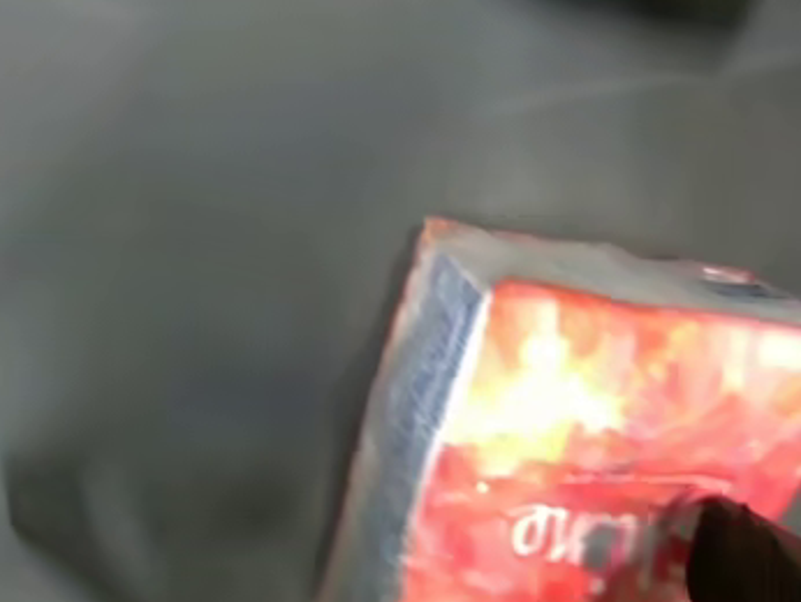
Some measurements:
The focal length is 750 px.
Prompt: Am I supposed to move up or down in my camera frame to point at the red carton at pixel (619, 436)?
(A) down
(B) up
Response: (B)

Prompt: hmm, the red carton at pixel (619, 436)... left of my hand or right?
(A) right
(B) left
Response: (A)

